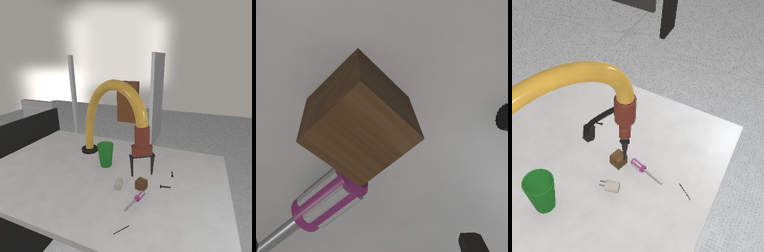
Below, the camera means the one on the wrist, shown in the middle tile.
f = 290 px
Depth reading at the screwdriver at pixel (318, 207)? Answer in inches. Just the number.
6
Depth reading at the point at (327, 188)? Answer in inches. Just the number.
6
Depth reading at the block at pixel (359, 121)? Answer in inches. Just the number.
5
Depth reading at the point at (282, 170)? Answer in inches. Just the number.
7
